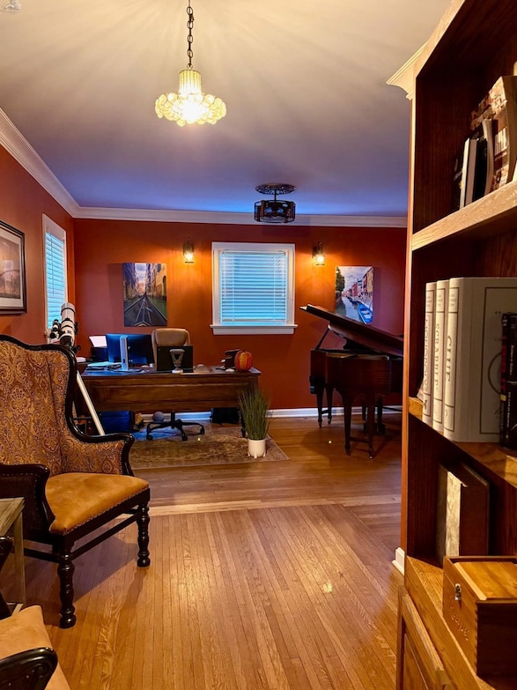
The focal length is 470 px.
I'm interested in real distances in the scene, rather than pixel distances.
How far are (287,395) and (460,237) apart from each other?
537 cm

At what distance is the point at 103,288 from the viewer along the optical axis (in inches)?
235

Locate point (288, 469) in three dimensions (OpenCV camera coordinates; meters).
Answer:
(0.27, 1.12, 4.25)

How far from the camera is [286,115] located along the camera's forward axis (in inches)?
120

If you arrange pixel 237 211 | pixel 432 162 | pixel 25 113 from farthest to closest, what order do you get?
pixel 237 211
pixel 25 113
pixel 432 162

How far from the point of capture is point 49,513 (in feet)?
7.13

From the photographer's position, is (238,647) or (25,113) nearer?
(238,647)

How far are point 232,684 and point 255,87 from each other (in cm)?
289

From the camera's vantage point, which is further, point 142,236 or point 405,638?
point 142,236

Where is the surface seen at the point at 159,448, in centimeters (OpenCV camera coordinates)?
(-103, 107, 490)

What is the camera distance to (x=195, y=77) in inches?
81.6

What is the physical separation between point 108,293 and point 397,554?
4.66 m

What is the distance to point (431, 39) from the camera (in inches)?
44.5

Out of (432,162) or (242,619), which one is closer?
(432,162)

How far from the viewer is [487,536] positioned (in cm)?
114

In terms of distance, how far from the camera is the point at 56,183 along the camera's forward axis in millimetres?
4624

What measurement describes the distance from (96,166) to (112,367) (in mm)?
1977

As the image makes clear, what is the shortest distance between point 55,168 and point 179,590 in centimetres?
360

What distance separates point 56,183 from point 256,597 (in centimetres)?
413

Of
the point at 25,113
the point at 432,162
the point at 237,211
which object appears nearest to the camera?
the point at 432,162

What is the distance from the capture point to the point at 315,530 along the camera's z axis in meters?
3.08

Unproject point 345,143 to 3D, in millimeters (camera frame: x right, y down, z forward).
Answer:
(656, -1517, 3560)

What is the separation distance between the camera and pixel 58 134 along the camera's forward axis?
3.37 m
